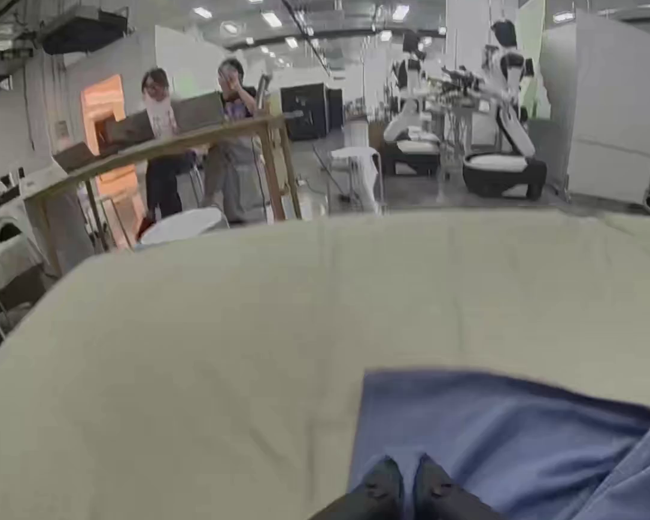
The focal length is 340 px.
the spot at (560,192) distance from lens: 9 ft.
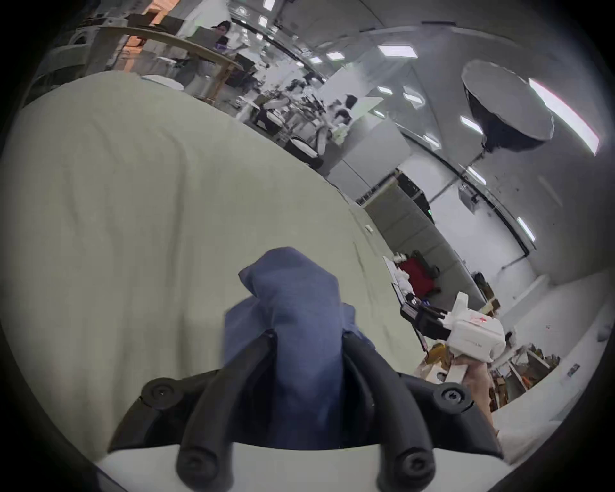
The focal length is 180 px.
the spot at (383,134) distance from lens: 9 ft.
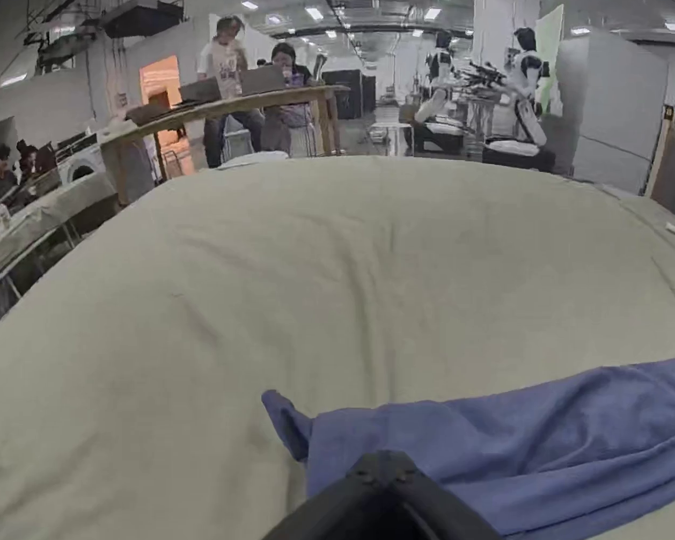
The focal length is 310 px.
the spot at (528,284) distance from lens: 1 ft.
